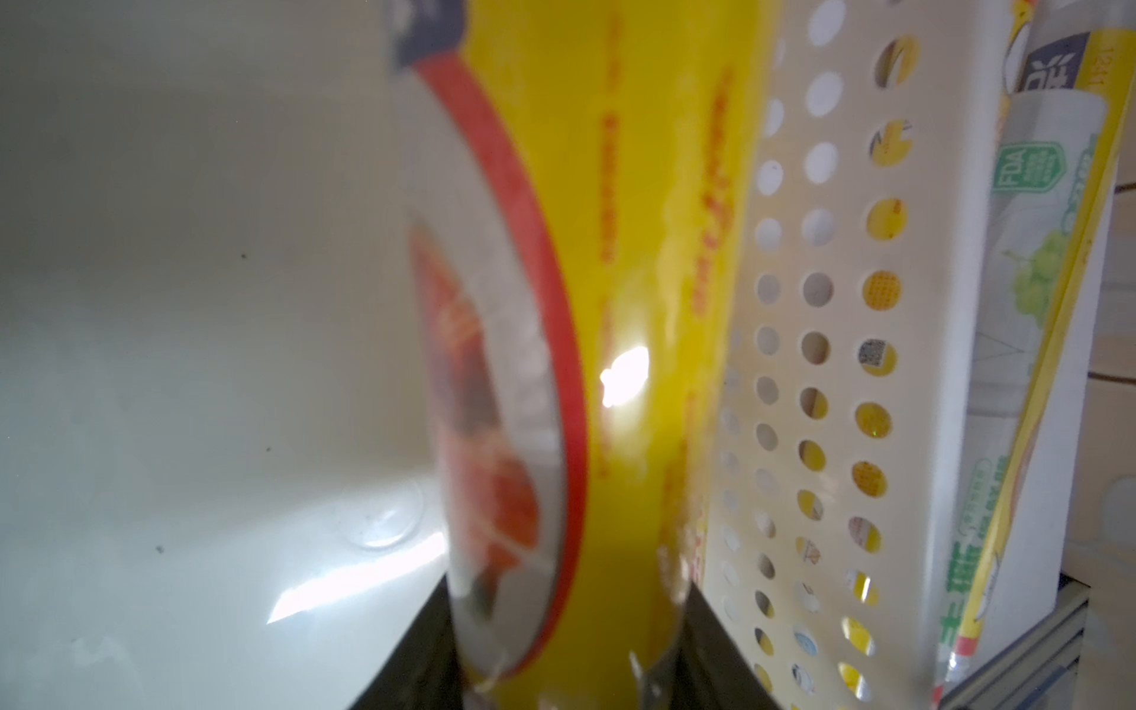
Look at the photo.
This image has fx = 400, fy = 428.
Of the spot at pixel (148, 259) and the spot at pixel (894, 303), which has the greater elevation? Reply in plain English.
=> The spot at pixel (894, 303) is higher.
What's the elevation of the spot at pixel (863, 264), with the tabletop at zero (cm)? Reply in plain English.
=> It's 6.0 centimeters up.
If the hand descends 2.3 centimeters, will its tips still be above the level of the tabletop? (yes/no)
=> Yes.
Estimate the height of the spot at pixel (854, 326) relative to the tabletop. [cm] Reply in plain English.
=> It's 5.9 centimeters up.
